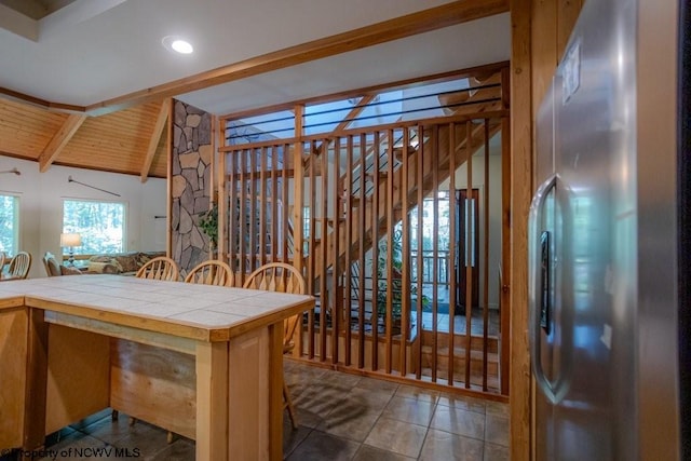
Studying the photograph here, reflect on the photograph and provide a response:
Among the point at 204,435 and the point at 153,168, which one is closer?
the point at 204,435

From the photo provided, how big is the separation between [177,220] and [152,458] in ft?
10.6

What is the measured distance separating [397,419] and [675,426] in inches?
83.2

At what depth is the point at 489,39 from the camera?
2.39 m

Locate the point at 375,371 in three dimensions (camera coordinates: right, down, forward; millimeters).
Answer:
(257, 1226, 2945)

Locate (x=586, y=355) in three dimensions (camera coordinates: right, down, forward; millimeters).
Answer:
(516, 268, 726)

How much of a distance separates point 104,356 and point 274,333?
4.62 ft

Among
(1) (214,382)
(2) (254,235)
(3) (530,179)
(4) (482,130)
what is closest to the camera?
(1) (214,382)

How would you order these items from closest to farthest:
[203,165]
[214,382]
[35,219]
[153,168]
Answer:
[214,382] < [203,165] < [35,219] < [153,168]

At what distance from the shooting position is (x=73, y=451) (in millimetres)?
1908

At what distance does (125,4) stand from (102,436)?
258 centimetres

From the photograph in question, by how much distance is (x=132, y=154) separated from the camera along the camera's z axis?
7.98 metres

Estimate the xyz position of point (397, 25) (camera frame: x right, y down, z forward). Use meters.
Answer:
(0.32, -1.24, 2.05)

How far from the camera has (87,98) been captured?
3406 millimetres

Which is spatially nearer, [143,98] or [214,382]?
[214,382]

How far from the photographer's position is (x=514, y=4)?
5.59 ft

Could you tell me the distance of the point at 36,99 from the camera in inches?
132

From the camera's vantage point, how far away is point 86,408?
2102 millimetres

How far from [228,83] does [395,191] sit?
1871mm

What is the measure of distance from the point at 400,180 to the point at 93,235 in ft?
26.3

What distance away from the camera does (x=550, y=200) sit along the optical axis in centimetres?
107

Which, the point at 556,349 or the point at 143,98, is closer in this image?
the point at 556,349

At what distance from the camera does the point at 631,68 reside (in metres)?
0.54
